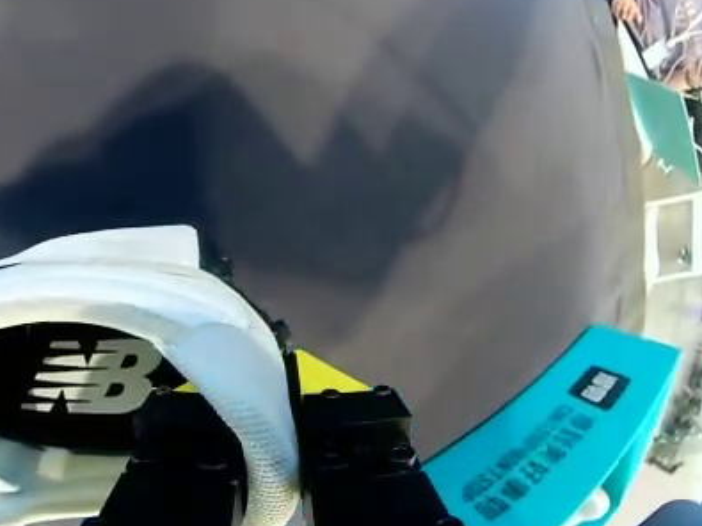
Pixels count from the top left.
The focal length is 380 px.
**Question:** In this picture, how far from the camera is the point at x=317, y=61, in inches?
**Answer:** roughly 7.8 inches

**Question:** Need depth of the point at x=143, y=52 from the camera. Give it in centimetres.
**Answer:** roughly 15.1 centimetres

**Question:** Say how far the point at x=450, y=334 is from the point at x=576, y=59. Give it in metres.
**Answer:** roughly 0.343 metres

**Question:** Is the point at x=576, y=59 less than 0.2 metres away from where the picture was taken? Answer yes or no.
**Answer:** no

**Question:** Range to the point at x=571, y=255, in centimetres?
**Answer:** roughly 35.2 centimetres

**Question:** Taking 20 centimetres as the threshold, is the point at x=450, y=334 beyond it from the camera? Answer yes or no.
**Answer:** yes

